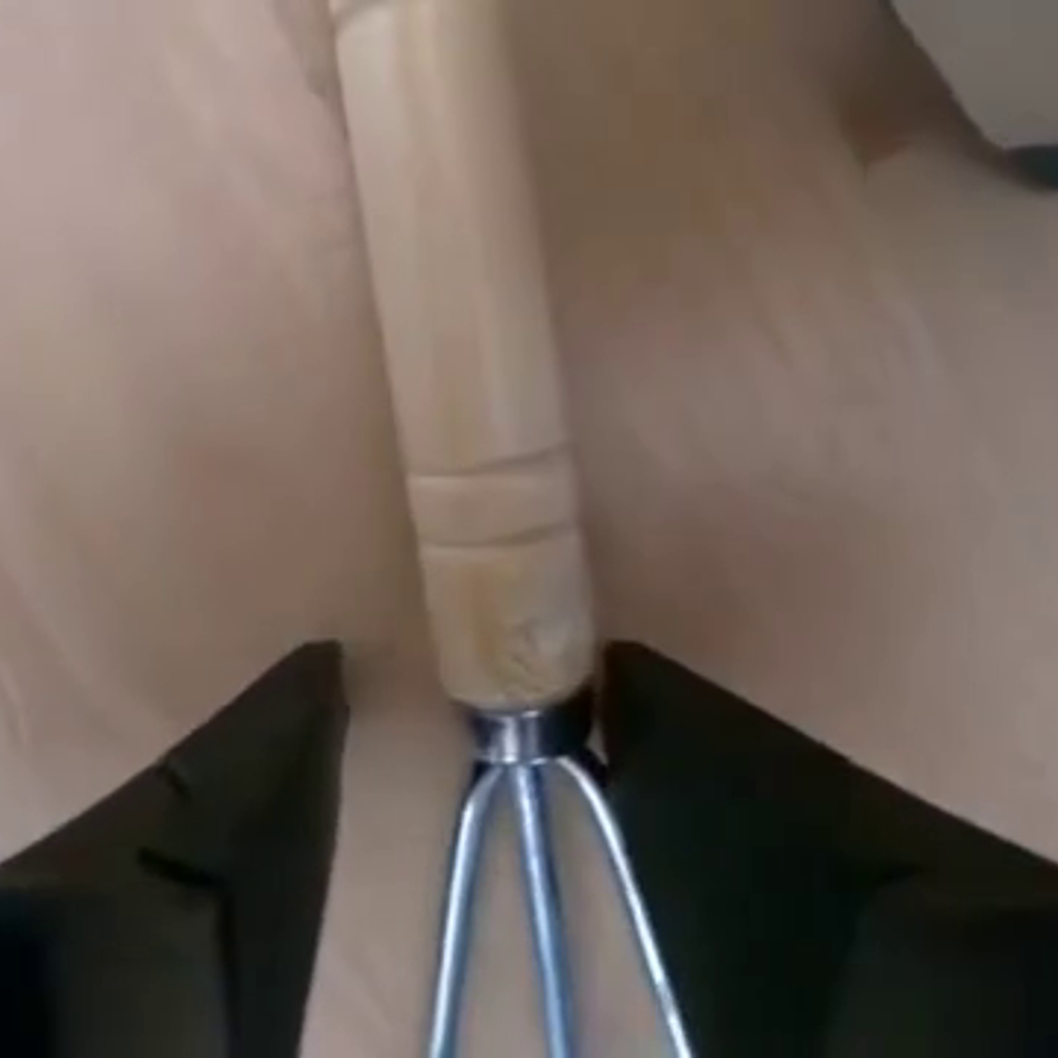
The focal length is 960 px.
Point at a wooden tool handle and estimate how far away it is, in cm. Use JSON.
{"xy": [445, 195], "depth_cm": 8.4}
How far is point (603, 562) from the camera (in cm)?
10.0
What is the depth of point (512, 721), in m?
0.096
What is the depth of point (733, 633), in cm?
10.1
